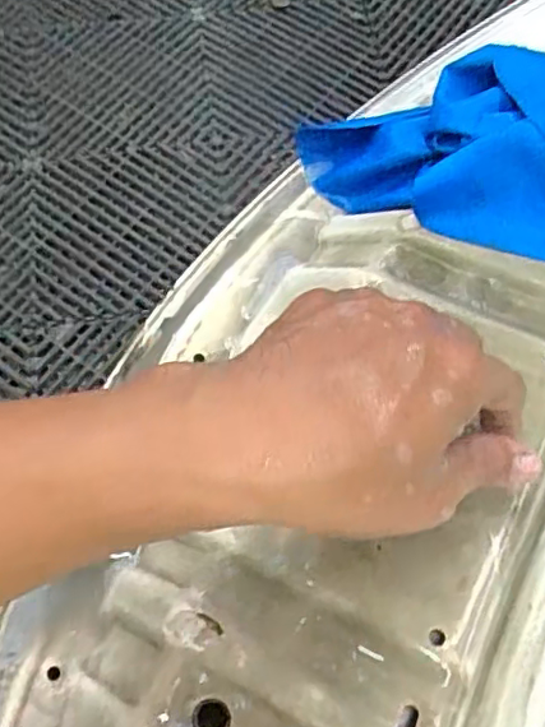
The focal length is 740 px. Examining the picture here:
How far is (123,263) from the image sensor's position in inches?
29.26

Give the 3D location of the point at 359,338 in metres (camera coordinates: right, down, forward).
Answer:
(0.031, -0.009, 0.267)

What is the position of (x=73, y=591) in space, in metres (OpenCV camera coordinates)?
(-0.101, 0.115, 0.379)

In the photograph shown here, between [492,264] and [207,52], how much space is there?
57.7 cm

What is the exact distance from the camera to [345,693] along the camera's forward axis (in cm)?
32.2

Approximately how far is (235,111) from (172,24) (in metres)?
0.145

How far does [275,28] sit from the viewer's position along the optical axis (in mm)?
868

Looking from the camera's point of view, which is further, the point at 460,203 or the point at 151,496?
the point at 460,203

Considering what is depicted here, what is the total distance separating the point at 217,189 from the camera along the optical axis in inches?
30.59

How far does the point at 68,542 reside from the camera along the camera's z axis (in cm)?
22.8

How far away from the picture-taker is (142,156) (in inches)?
30.81

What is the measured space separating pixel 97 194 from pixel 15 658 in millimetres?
515

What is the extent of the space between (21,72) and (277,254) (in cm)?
52.3

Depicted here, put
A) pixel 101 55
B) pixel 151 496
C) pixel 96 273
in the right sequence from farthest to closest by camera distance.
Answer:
pixel 101 55, pixel 96 273, pixel 151 496

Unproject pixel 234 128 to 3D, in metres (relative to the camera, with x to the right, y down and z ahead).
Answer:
(-0.043, -0.261, 0.807)

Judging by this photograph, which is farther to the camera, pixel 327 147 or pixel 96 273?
pixel 96 273

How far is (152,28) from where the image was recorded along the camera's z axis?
84.0 centimetres

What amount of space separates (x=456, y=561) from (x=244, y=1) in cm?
77.2

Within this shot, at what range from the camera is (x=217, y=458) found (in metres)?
0.223

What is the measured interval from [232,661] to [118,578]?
0.264 ft

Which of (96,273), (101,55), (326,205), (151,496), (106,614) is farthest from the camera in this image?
(101,55)

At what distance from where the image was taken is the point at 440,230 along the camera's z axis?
417 mm

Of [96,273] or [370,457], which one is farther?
[96,273]
